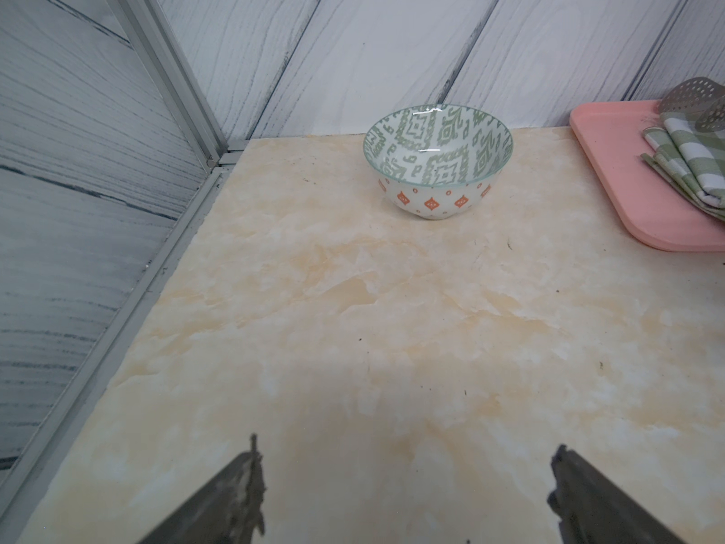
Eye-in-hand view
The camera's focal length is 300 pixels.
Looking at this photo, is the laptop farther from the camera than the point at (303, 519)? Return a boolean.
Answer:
There isn't a laptop in this view.
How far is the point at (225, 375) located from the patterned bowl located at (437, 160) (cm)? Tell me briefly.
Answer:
27.3 centimeters or so.
